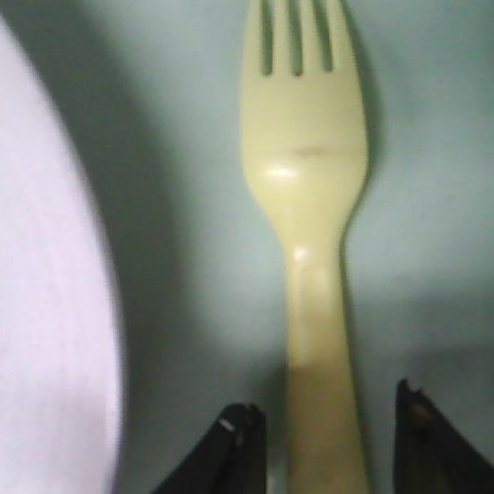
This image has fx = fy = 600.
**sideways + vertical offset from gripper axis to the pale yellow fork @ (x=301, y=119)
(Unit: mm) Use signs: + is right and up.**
[-6, 58]

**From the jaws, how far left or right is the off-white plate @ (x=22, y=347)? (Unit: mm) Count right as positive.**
-66

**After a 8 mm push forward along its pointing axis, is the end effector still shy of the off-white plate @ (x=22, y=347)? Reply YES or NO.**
YES

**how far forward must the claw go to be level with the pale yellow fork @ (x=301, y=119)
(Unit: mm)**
30

